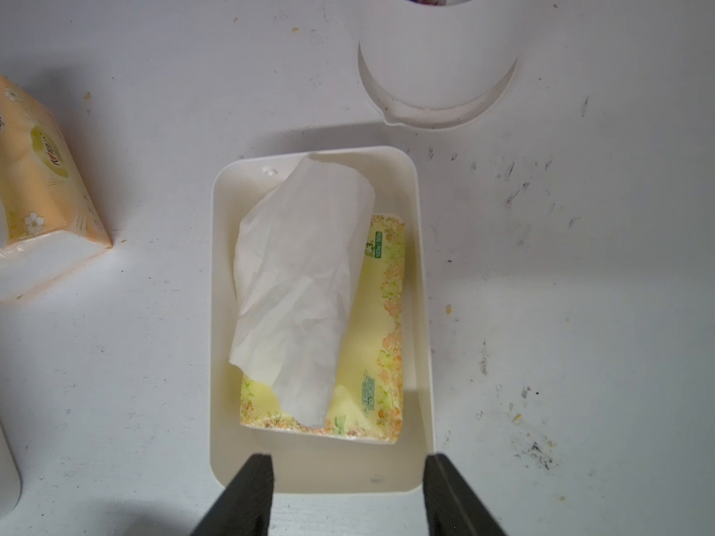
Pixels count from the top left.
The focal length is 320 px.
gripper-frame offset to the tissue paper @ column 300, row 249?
left: 25 millimeters, up: 26 millimeters, forward: 104 millimeters
